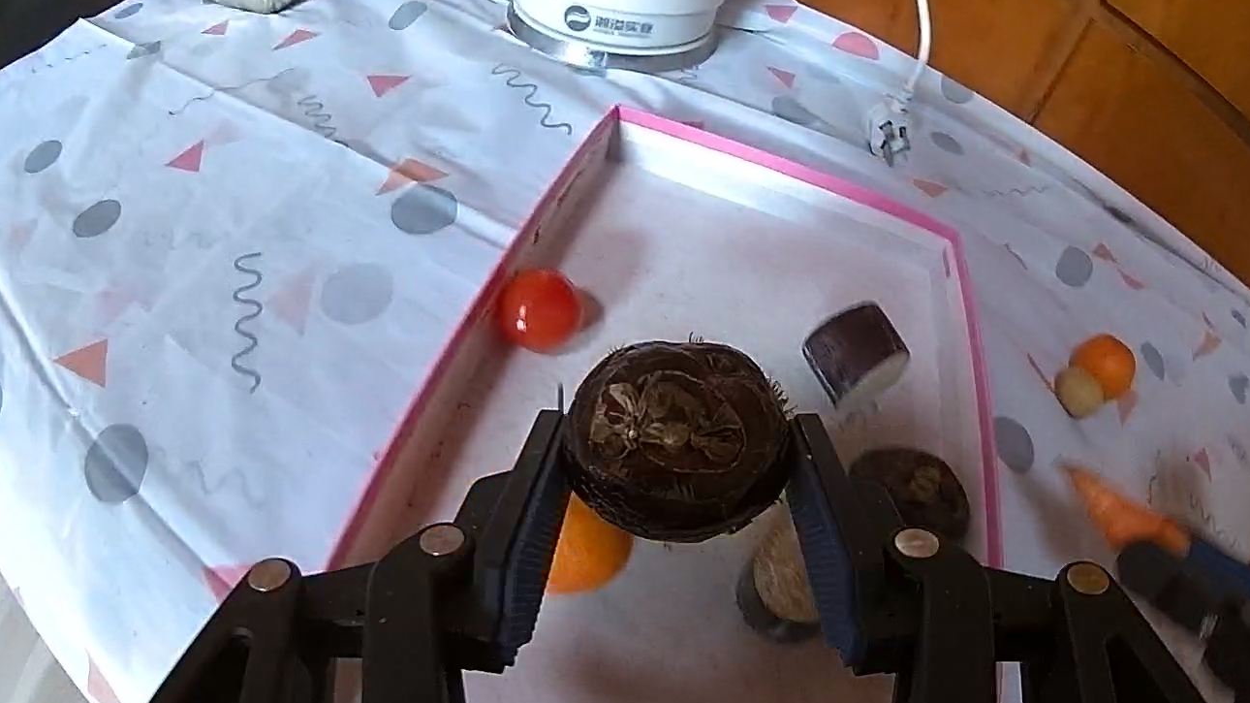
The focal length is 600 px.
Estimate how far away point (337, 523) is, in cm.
14.9
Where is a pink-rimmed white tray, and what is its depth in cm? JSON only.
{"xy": [953, 273], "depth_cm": 26.6}
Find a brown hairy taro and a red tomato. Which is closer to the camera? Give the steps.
Brown hairy taro: at (677, 442), depth: about 10.2 cm
Red tomato: at (542, 308), depth: about 19.8 cm
Comparison: 10.2 < 19.8
Answer: brown hairy taro
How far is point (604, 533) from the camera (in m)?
0.14
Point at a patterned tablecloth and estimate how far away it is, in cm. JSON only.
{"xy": [198, 195], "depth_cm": 21.9}
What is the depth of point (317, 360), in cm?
18.6
